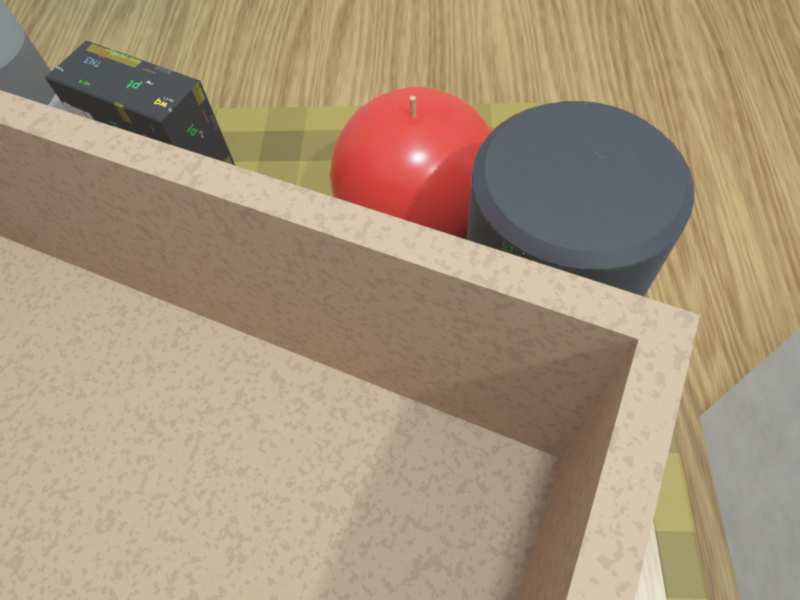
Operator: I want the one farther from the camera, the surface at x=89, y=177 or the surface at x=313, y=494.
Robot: The surface at x=313, y=494.
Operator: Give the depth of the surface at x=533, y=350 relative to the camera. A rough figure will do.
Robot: Around 19 cm.
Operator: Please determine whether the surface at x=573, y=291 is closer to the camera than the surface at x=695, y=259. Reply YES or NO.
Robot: YES.
